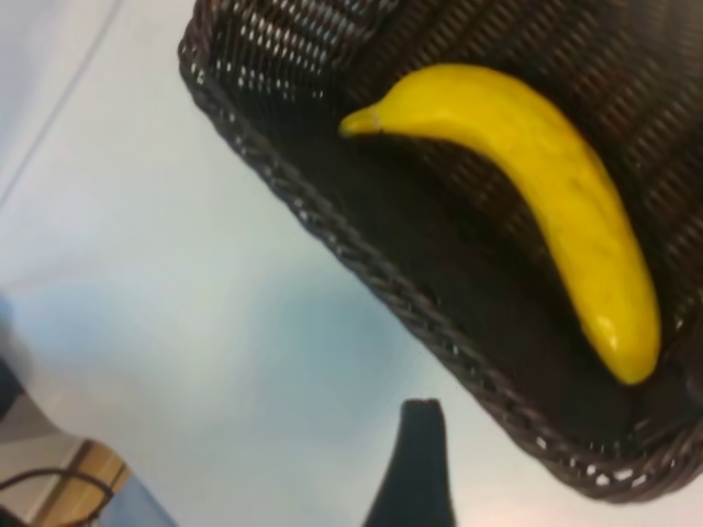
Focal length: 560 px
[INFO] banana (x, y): 549,186
